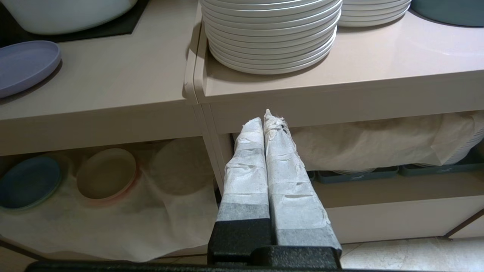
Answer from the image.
Since the beige-pink plate seen at (107, 174) won't move, the blue plate seen at (28, 181) must go to the right in the image to meet it.
direction to move the wrinkled white cloth seen at (113, 227) to reach the blue plate seen at (28, 181), left or right: left
The answer for where the blue plate seen at (28, 181) is vertically in the image relative to the wrinkled white cloth seen at (113, 227) is up.
